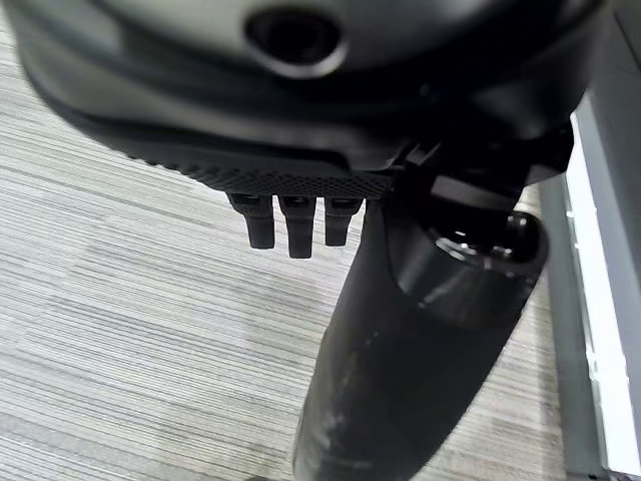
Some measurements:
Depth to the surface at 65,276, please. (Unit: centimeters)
53.1 centimeters
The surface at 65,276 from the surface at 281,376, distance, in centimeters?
41.7 centimeters
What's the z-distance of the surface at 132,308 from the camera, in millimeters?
521 millimeters
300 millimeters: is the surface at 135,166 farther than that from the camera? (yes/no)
Yes
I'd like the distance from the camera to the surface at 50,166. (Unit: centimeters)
61.6 centimeters
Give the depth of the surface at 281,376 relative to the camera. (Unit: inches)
19.7 inches
